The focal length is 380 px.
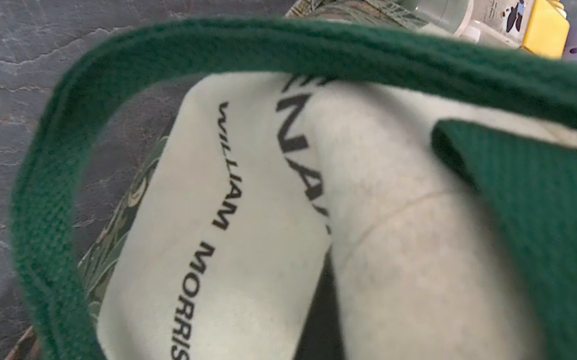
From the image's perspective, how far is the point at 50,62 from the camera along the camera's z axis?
23.9 centimetres

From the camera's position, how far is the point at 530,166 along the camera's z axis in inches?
2.34

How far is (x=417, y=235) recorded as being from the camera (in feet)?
0.21

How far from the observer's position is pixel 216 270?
13.1 centimetres

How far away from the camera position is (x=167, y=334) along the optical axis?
133 mm

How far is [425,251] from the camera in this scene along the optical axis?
6.3cm

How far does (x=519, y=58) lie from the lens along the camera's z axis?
63 millimetres

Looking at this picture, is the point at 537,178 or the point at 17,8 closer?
the point at 537,178

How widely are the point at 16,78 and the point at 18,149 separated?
3.7cm

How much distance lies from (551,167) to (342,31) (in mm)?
47

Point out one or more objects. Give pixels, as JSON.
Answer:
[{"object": "strap", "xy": [321, 43]}]

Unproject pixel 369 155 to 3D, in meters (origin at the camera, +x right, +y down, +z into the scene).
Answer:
(0.016, -0.005, 0.073)

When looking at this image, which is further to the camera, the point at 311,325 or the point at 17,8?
the point at 17,8

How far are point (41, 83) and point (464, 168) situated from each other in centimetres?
24.9

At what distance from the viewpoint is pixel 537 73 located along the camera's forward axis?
6.2cm

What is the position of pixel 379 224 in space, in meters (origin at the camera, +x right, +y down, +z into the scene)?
(0.017, 0.007, 0.067)
